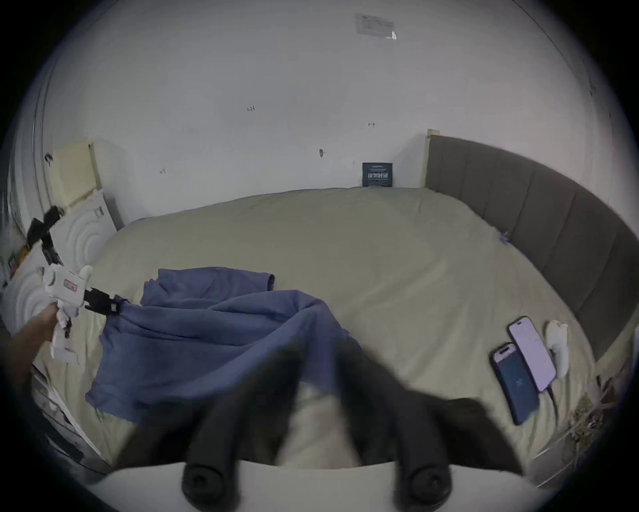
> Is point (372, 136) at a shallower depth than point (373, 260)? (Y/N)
N.
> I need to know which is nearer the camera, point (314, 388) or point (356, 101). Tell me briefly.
point (314, 388)
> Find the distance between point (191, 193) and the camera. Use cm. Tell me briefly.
I'd estimate 93.3 cm.
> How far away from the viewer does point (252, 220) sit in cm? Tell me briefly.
It's about 65.8 cm away.
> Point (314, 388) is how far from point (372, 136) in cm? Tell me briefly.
The distance is about 106.4 cm.
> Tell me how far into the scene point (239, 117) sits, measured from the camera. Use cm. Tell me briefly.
Somewhere near 73.6 cm.
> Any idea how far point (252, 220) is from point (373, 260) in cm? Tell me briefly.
Looks like 46.3 cm.
